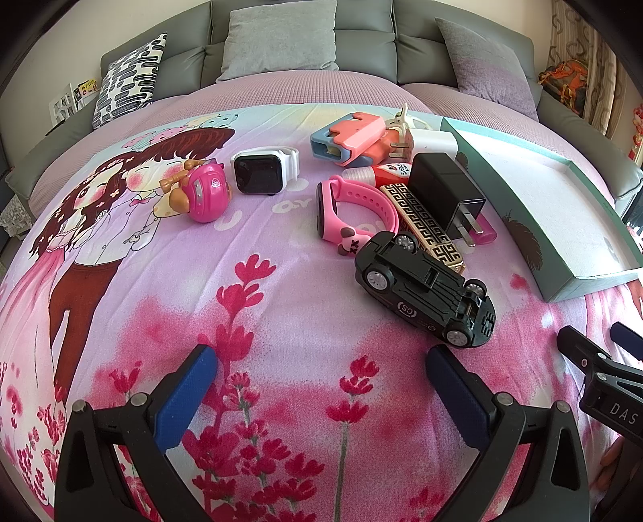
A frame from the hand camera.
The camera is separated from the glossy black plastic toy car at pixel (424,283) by 102 millimetres.
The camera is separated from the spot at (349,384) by 97 millimetres.
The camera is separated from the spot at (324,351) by 107 millimetres.
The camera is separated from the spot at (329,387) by 97 millimetres.
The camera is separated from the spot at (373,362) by 103 millimetres.
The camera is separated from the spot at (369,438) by 82 millimetres.
